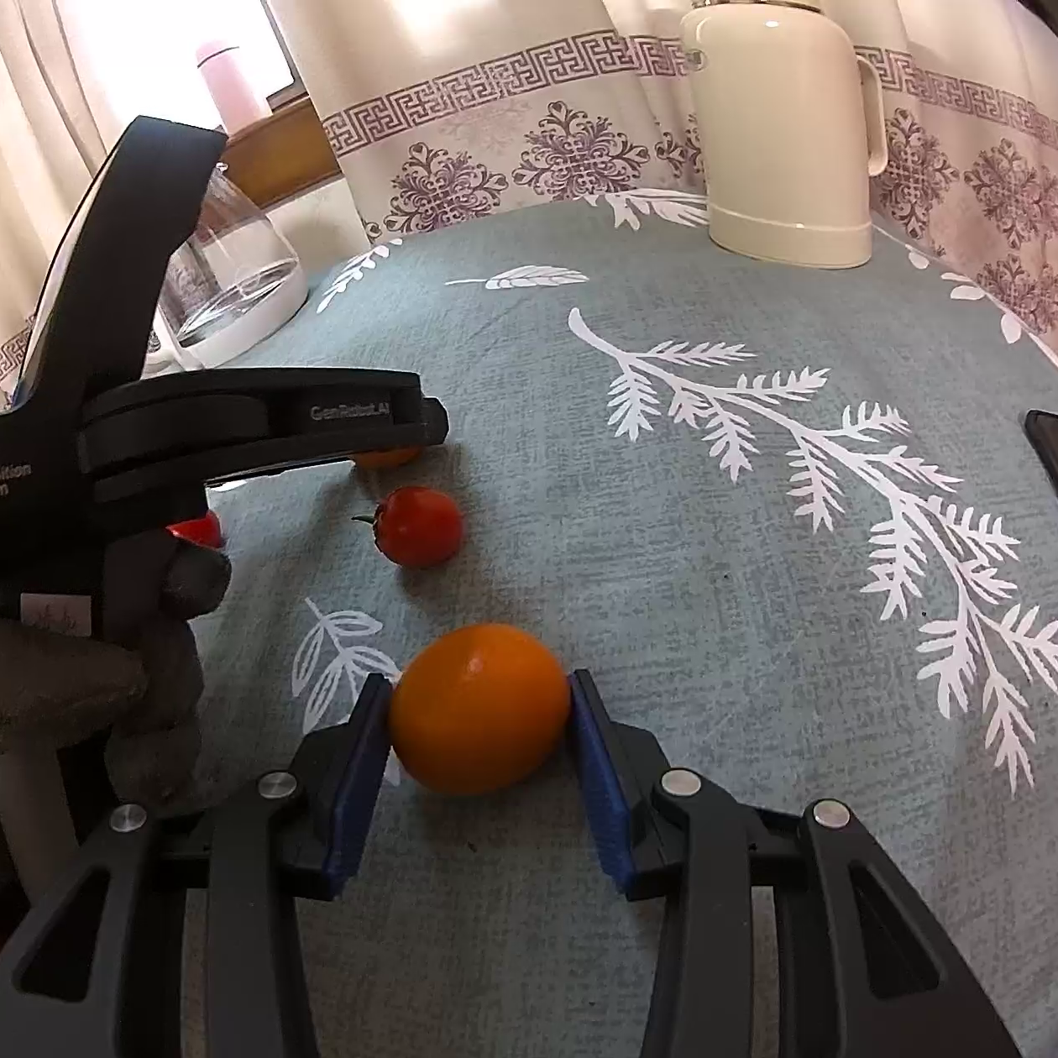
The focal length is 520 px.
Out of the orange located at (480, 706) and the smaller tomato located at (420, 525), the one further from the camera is the smaller tomato.
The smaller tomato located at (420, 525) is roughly 28 millimeters across.
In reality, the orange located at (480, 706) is 39 millimeters wide.
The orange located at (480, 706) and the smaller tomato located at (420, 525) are 73 millimeters apart.
